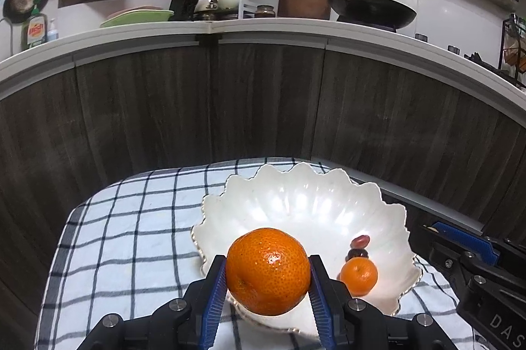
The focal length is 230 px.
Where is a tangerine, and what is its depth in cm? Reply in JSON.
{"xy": [268, 275], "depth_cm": 9.5}
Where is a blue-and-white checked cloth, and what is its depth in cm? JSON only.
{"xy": [127, 256], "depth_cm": 28.3}
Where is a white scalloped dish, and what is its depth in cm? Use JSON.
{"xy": [325, 209], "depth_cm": 36.9}
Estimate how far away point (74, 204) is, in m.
0.43
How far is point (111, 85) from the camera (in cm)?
41.3
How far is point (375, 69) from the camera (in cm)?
44.1
